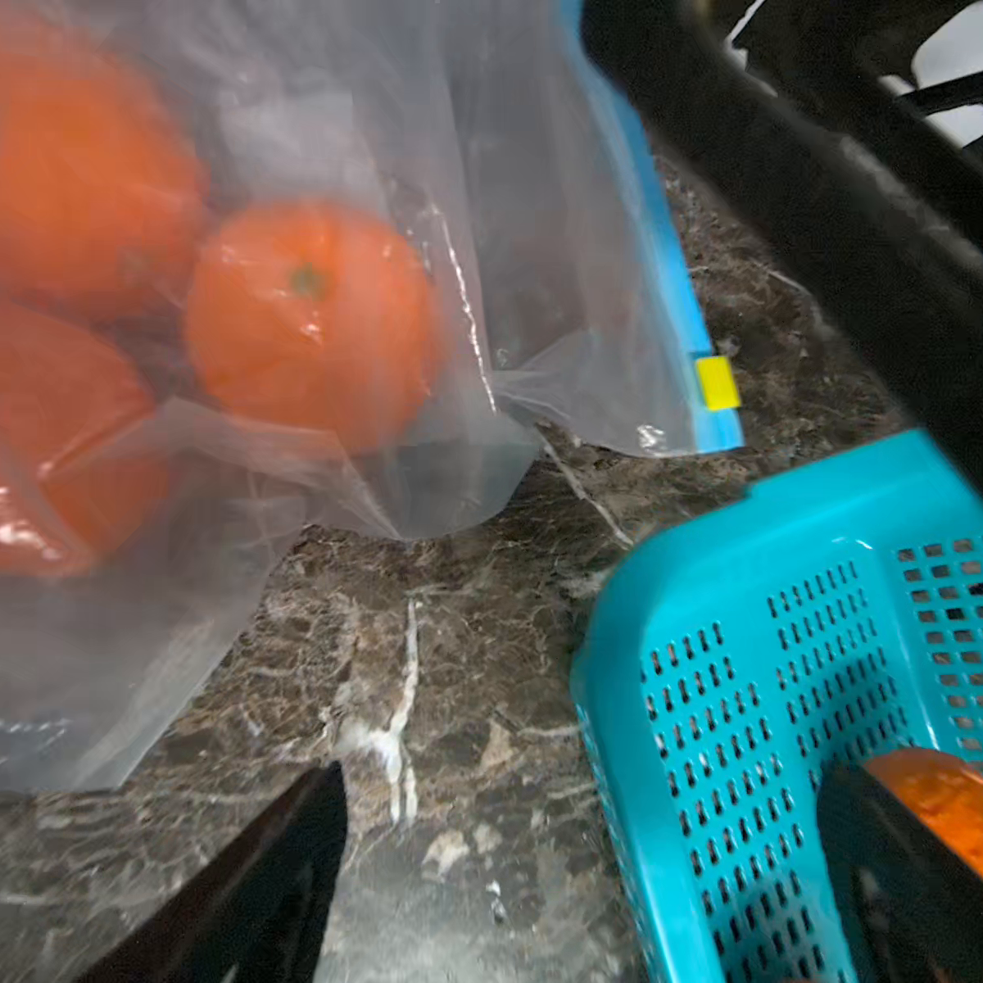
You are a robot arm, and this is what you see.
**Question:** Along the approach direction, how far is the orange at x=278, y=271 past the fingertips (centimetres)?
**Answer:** Around 10.2 centimetres.

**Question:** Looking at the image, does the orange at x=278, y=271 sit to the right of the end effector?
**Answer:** No.

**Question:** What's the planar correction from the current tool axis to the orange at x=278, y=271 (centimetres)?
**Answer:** 8.4 centimetres left, 6.6 centimetres up.

